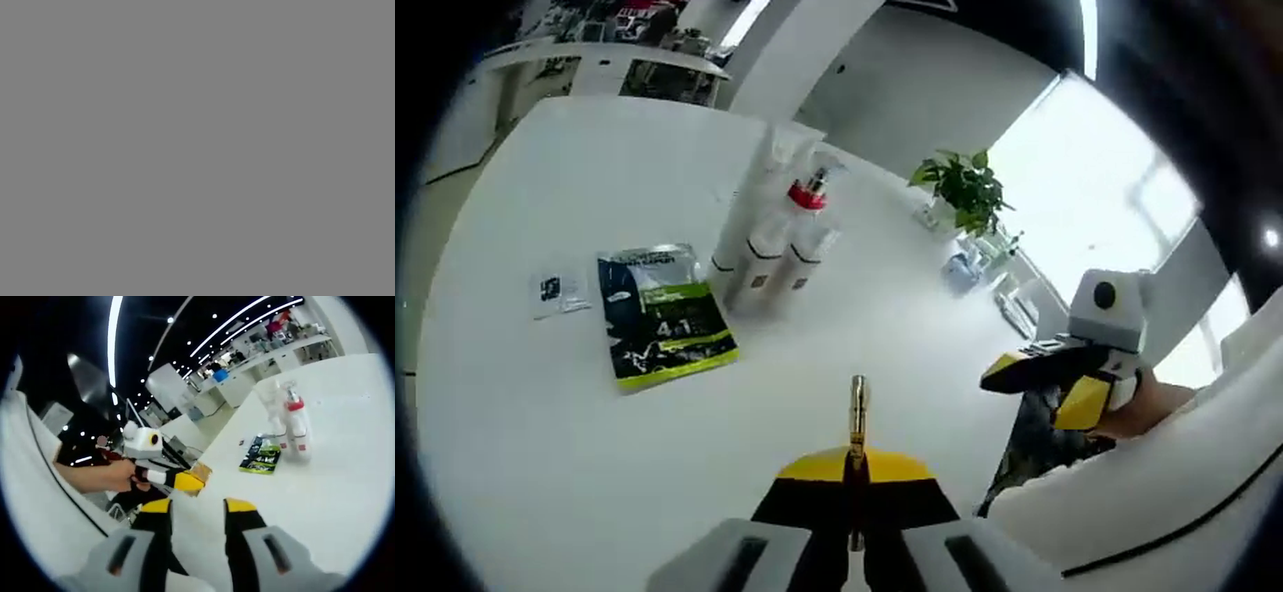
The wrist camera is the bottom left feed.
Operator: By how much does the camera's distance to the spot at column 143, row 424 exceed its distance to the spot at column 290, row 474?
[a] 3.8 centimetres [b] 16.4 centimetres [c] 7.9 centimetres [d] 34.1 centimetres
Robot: [d]
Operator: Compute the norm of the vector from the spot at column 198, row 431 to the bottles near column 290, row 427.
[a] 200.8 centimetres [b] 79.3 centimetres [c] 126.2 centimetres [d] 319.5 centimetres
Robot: [a]
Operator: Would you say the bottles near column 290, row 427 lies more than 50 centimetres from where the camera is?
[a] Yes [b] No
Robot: [b]
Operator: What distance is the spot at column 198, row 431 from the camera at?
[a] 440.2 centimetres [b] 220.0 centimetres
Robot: [b]
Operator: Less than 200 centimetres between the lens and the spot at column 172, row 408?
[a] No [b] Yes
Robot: [a]
